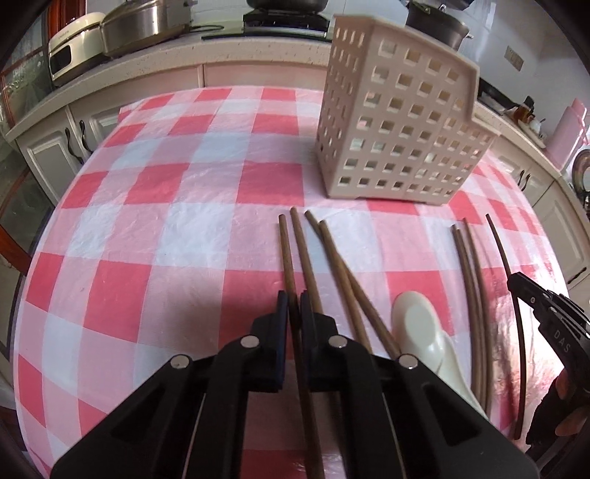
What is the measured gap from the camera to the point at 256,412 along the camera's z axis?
0.327 ft

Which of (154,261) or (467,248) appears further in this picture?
(467,248)

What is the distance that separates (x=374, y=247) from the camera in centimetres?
16.9

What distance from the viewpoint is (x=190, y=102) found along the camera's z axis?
292 millimetres

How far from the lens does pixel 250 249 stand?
0.513 ft

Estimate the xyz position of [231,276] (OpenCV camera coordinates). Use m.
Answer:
(-0.041, 0.022, 0.144)

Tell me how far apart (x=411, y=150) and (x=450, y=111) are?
1.81 inches

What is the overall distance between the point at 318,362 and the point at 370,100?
140mm

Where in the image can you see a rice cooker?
(70, 51)

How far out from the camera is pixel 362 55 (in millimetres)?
91

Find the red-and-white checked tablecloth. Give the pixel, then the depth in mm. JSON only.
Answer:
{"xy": [184, 228], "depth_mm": 160}

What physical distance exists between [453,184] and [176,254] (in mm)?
250

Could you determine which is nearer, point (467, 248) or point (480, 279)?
point (480, 279)

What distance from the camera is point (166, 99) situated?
305mm

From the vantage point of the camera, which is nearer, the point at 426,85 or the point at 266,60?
the point at 426,85

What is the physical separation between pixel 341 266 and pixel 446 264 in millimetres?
103

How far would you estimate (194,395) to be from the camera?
5.8cm

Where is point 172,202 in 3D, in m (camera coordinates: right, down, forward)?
(-0.104, -0.035, 0.173)

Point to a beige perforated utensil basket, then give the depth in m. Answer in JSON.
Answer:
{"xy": [398, 133], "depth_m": 0.134}

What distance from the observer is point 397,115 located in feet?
0.400
